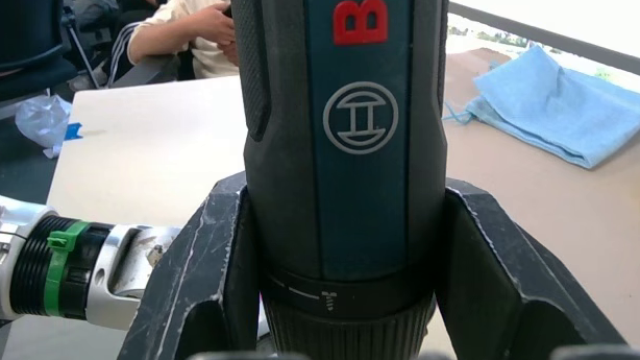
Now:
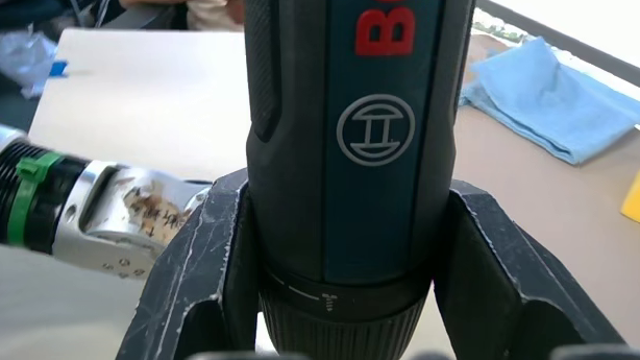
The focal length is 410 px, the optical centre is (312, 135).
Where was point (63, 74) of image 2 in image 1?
[77, 135]
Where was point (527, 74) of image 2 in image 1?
[530, 83]
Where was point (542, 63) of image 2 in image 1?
[543, 69]
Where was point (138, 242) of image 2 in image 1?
hidden
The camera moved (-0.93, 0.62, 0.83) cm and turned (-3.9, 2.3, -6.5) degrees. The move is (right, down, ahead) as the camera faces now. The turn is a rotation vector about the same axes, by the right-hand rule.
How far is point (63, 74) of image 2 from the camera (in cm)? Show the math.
Same point in image 1: (77, 135)
Lens distortion: small
Without the rotation = (77, 135) rotated by (3.9, -2.3, 6.5) degrees = (57, 78)
Disparity in x = 57 - 63 = -6 px, too small to triangulate
Depth ≈ 46.5 cm
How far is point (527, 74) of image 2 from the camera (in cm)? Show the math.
Same point in image 1: (530, 83)
Lens distortion: small
Without the rotation = (530, 83) rotated by (3.9, -2.3, 6.5) degrees = (517, 80)
Disparity in x = 517 - 527 = -10 px
Pixels from centre = 517 - 312 = 205 px
Depth = (focal length × move right - pixels from centre × move ahead) / disparity = (410 × (-0.93) - 205 × 0.83) / (-10) = (-381.3 - 170.15) / (-10) = -551.45 / (-10) = 55.1 cm
